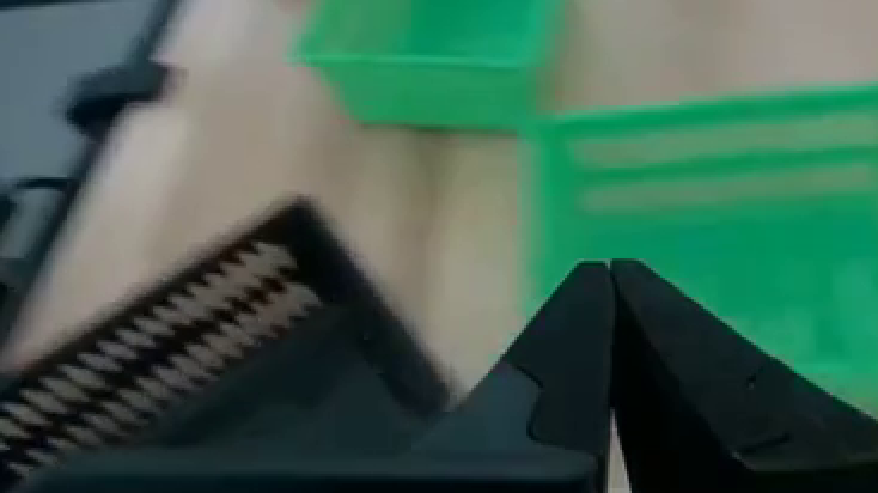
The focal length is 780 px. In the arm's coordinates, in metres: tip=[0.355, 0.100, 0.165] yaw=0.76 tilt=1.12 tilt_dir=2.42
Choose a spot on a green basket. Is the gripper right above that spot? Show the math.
Green basket: pixel (434, 29)
Spot straight below the gripper: below the picture
Gap right in the picture: about -0.094 m
Gap up in the picture: about 0.285 m
Picture right, in the arm's axes = (cos(yaw), sin(yaw)) = (cos(0.76), sin(0.76)) = (0.725, 0.689)
Picture up, in the arm's axes = (-sin(yaw), cos(yaw)) = (-0.689, 0.725)
Move = gap right * picture right + gap up * picture up = -0.094 * (0.725, 0.689) + 0.285 * (-0.689, 0.725) = (-0.265, 0.142) m
Goal = tip + move = (0.355, 0.100) + (-0.265, 0.142) = (0.090, 0.242) m
Length of the move = sqrt((-0.265)^2 + 0.142^2) = 0.301 m
Lined up (within 0.02 m)? 0.301 >= 0.02, so no
